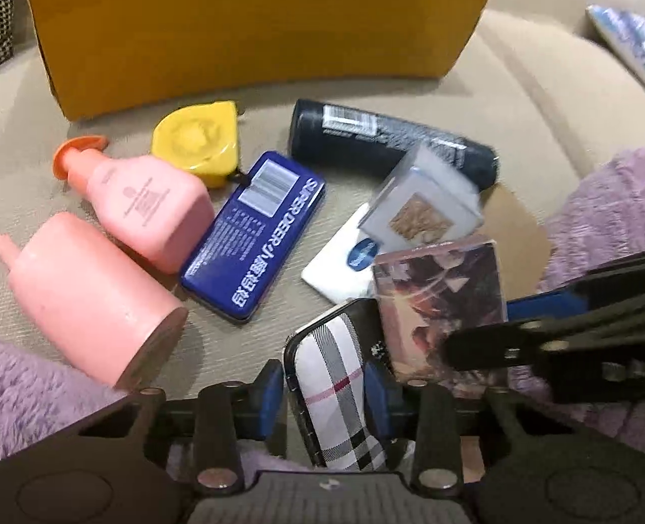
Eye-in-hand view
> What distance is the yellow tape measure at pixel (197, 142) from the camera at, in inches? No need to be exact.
8 inches
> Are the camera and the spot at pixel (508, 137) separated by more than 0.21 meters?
yep
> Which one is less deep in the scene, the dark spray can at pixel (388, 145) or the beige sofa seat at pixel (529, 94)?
the dark spray can
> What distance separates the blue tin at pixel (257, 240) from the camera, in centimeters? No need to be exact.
21 centimeters
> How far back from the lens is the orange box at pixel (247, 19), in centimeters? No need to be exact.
18 centimeters
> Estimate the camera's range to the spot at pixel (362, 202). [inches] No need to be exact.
10 inches
